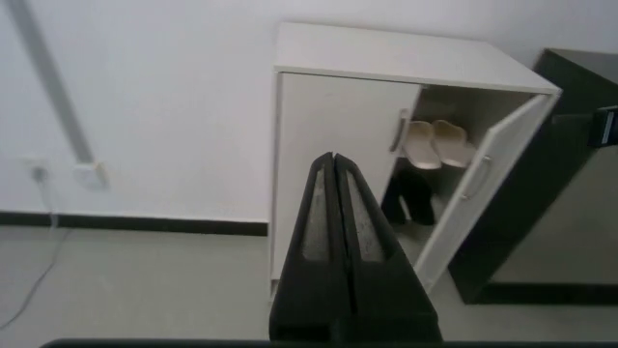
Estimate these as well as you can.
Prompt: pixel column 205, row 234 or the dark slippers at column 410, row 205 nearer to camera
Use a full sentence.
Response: Checking pixel column 205, row 234 against the dark slippers at column 410, row 205, the one with less depth is the dark slippers at column 410, row 205.

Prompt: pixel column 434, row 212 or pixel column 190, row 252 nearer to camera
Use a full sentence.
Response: Checking pixel column 434, row 212 against pixel column 190, row 252, the one with less depth is pixel column 434, row 212.

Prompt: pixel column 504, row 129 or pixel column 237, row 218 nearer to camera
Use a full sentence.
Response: Checking pixel column 504, row 129 against pixel column 237, row 218, the one with less depth is pixel column 504, row 129.

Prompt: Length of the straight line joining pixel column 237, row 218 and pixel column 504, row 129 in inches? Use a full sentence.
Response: The straight-line distance between pixel column 237, row 218 and pixel column 504, row 129 is 20.8 inches.

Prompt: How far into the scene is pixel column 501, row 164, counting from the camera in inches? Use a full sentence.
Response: Seen from the camera, pixel column 501, row 164 lies at a depth of 15.5 inches.

